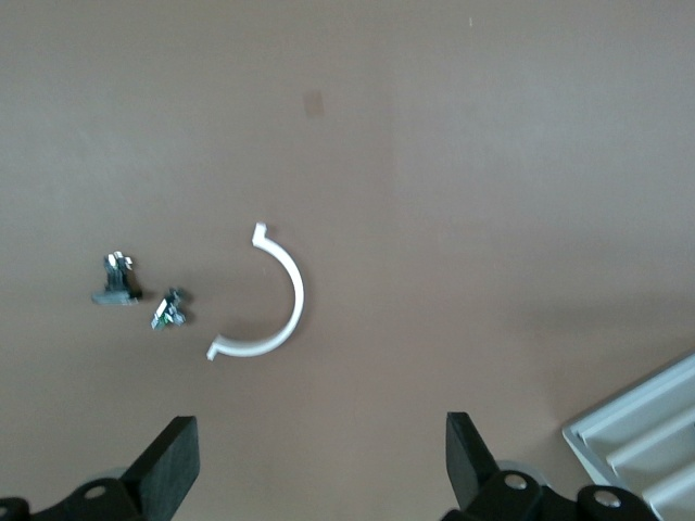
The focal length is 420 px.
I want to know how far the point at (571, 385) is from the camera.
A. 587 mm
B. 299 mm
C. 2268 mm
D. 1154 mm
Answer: A. 587 mm
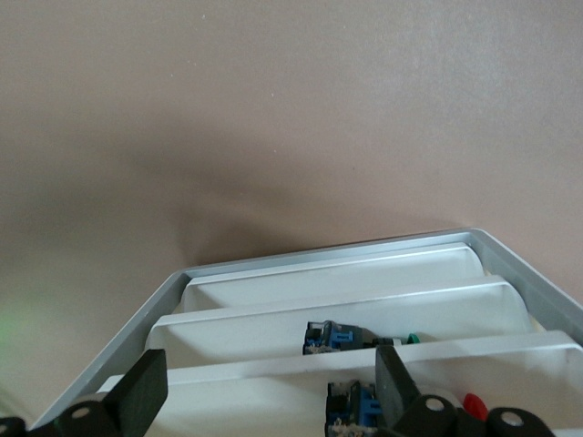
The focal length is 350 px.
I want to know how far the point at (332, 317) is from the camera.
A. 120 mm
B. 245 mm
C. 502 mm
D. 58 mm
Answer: B. 245 mm
